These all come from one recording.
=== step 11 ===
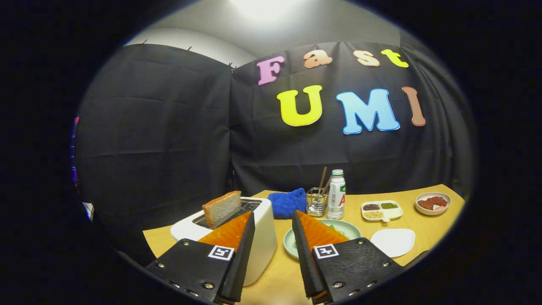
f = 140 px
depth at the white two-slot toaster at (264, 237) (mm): 227
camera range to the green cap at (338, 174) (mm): 420
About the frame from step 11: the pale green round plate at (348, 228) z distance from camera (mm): 316
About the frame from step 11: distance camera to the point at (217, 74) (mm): 989
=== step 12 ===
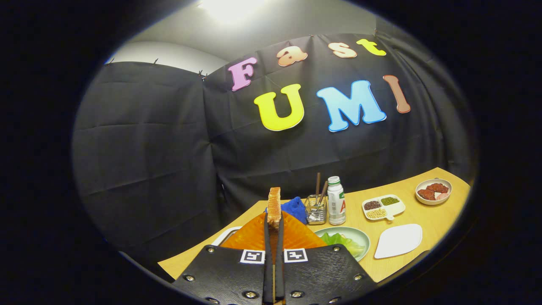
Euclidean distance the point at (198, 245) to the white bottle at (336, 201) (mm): 580
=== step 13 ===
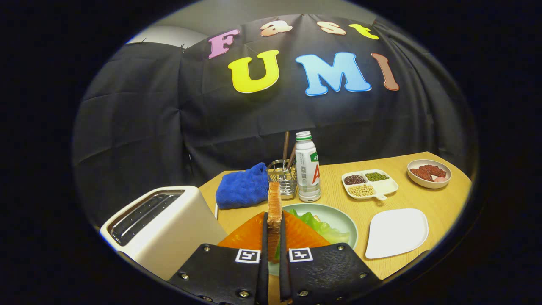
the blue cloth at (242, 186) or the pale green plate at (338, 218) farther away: blue cloth
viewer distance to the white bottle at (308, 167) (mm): 336
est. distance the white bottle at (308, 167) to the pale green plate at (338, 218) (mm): 158
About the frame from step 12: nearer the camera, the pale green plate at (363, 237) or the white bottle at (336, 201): pale green plate
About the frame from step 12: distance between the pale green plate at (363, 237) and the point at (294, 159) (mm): 631
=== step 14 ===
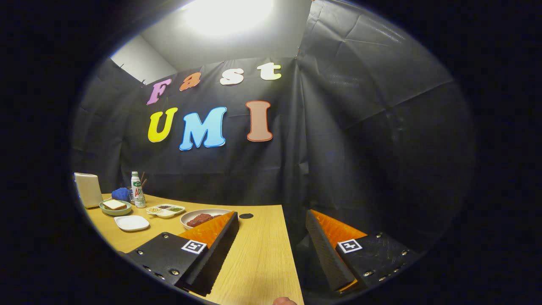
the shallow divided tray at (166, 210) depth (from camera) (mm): 416
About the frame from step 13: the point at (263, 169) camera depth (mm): 499
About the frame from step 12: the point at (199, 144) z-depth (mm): 964
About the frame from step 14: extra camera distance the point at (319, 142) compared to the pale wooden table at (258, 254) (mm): 529
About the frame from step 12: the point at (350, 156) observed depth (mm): 705
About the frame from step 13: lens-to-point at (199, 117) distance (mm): 798
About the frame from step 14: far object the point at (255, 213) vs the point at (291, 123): point at (291, 123)
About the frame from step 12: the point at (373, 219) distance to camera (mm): 337
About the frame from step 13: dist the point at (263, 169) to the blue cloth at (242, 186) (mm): 121
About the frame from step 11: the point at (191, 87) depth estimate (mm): 793
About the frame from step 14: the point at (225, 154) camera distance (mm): 807
